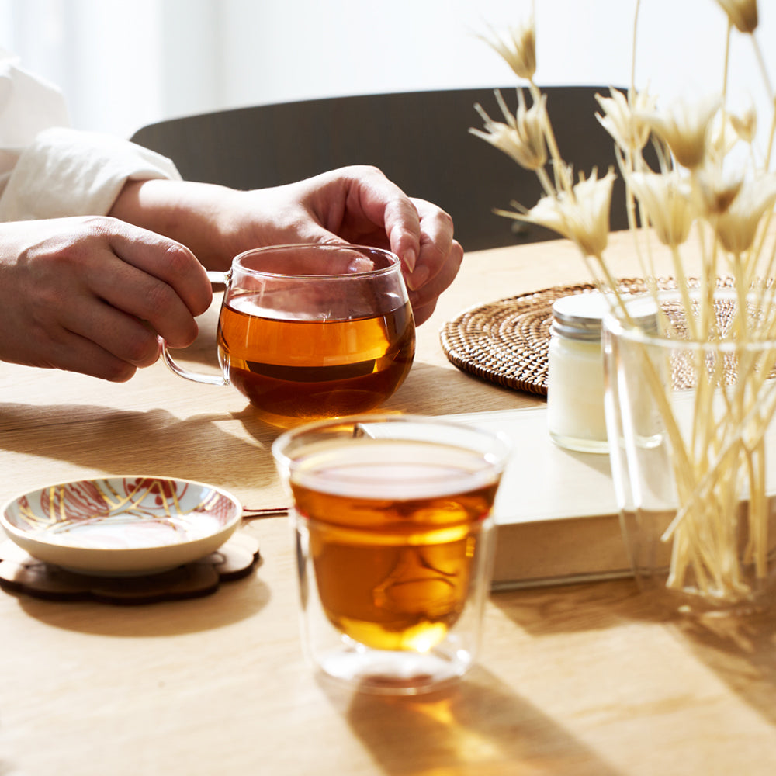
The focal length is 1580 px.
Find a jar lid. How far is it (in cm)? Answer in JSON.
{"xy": [590, 315], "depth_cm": 70.7}
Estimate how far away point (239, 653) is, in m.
0.582
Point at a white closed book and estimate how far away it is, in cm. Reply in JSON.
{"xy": [552, 507], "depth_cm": 63.8}
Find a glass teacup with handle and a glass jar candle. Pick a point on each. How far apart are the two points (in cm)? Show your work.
Glass teacup with handle: at (311, 330), depth ≈ 76.0 cm
Glass jar candle: at (581, 369), depth ≈ 70.8 cm
Offset across the image ≈ 12.5 cm
Depth offset = 76.0 - 70.8 = 5.2 cm
Distance = sqrt(offset across the image^2 + depth offset^2) = sqrt(12.5^2 + 5.2^2) = 13.5 cm
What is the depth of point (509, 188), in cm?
162.5
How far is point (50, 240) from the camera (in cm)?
83.7
